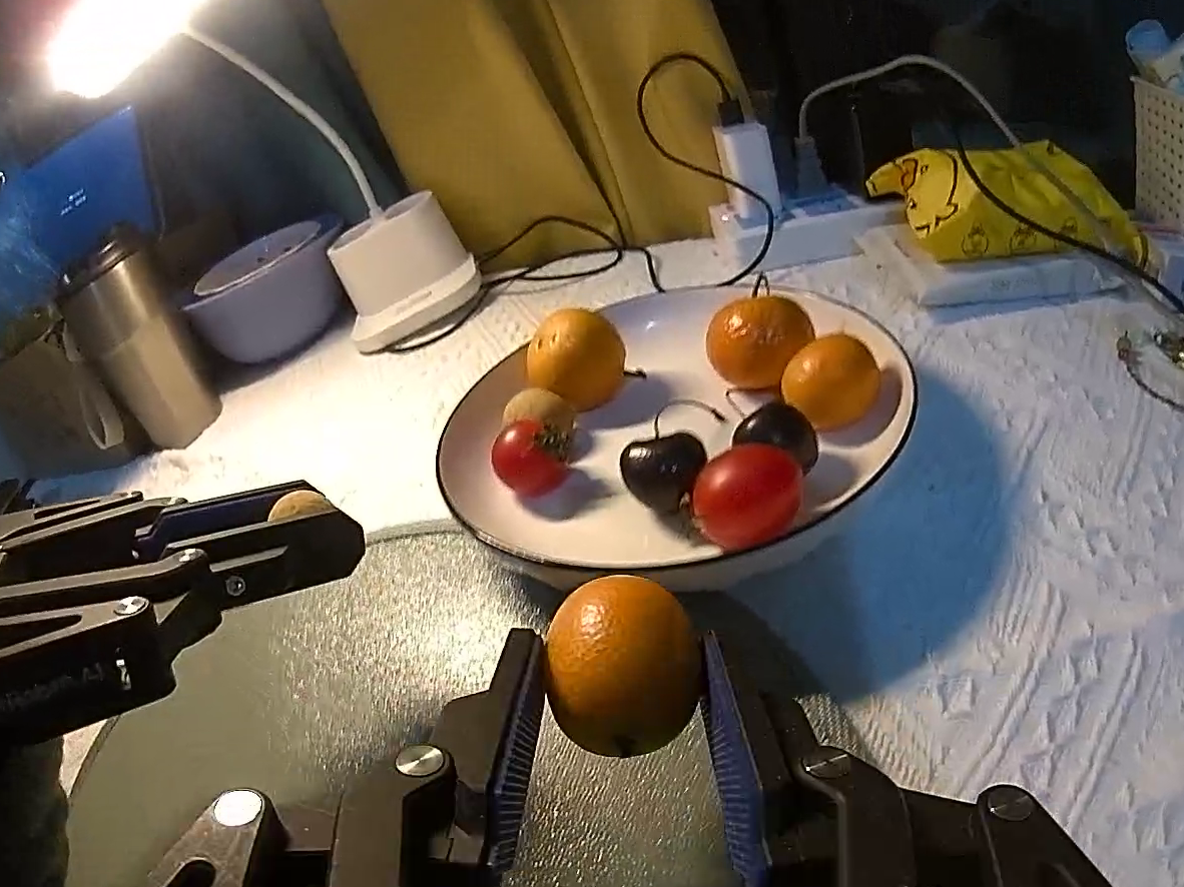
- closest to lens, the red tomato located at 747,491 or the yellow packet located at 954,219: the red tomato
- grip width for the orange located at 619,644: 1.1 in
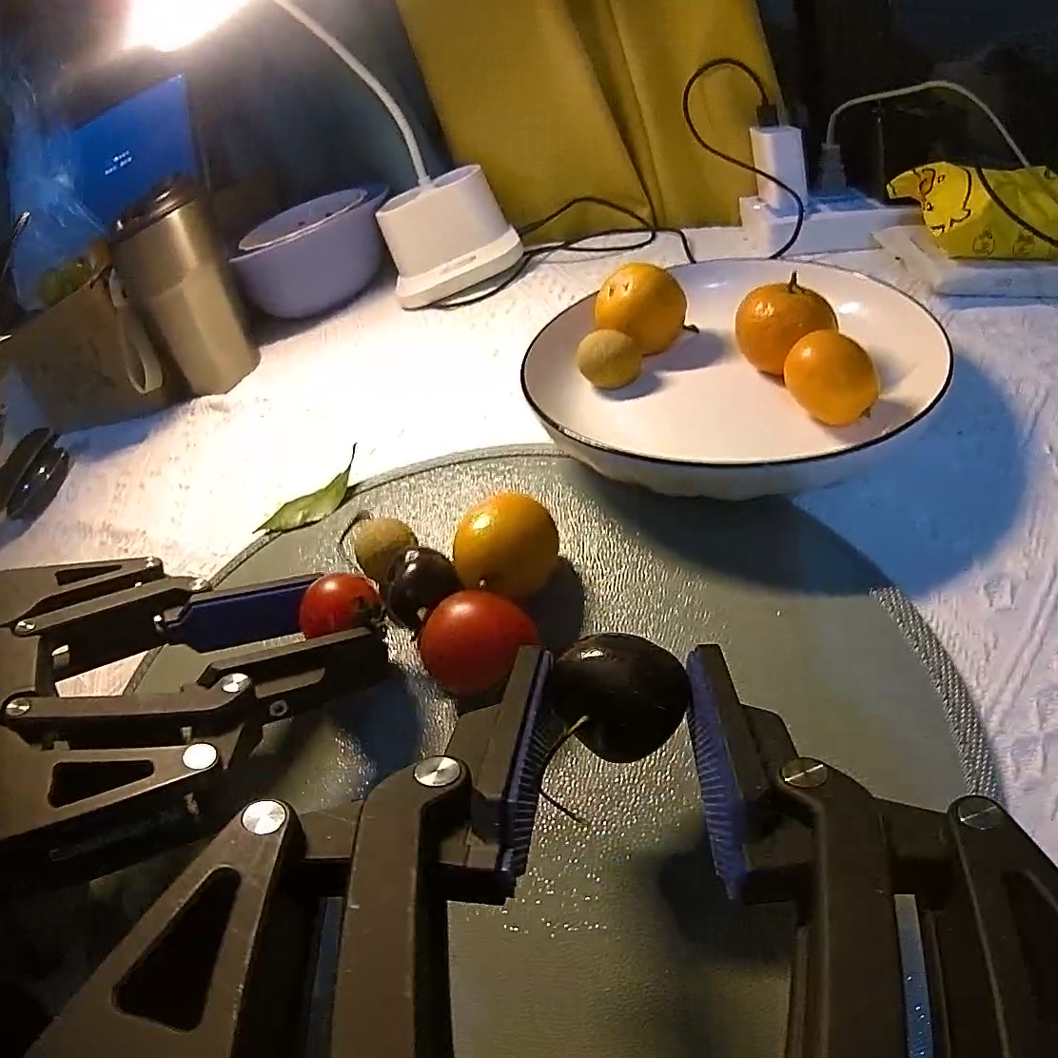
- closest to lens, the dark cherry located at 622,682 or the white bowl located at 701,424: the dark cherry
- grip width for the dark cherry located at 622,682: 1.1 in
